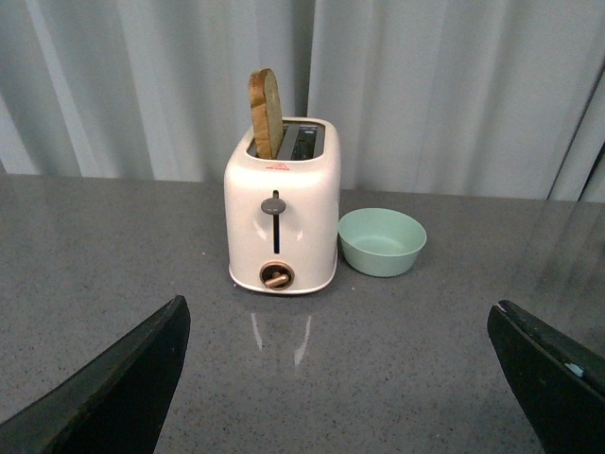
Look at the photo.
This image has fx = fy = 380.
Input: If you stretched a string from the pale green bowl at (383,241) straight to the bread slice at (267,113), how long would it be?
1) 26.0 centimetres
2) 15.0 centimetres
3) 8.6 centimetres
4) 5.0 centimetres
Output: 1) 26.0 centimetres
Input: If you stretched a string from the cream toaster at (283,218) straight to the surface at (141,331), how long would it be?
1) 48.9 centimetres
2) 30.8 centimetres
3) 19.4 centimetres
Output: 2) 30.8 centimetres
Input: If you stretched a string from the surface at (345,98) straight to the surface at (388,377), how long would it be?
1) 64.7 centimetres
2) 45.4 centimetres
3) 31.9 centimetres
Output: 2) 45.4 centimetres
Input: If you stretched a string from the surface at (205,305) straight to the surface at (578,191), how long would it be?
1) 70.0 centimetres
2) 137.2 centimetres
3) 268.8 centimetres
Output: 1) 70.0 centimetres
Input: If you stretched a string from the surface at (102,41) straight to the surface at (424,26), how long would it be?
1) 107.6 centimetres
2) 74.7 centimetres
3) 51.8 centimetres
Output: 3) 51.8 centimetres
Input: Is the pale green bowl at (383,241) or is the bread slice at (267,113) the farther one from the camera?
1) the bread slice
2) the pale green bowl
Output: 2) the pale green bowl
